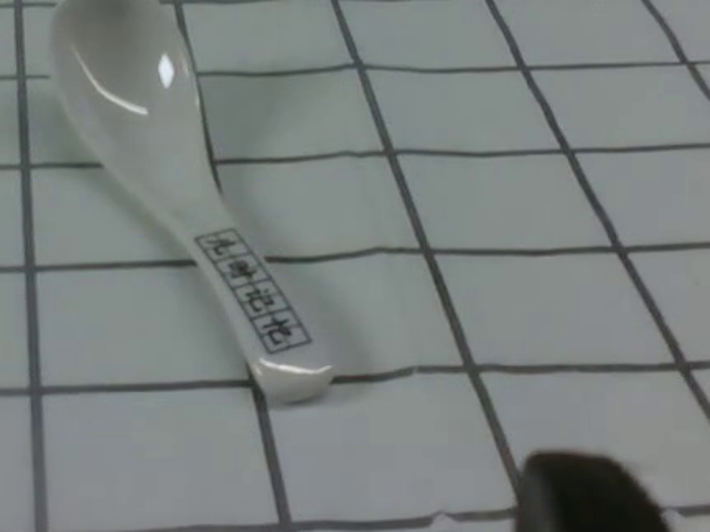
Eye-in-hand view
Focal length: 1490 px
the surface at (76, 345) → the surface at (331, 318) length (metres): 0.060
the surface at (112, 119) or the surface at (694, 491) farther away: surface at (112, 119)
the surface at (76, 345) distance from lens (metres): 0.336
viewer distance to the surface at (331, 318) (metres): 0.354
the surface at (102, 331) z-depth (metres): 0.340
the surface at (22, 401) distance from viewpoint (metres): 0.321
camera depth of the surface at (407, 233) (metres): 0.381
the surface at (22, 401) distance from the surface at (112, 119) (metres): 0.090
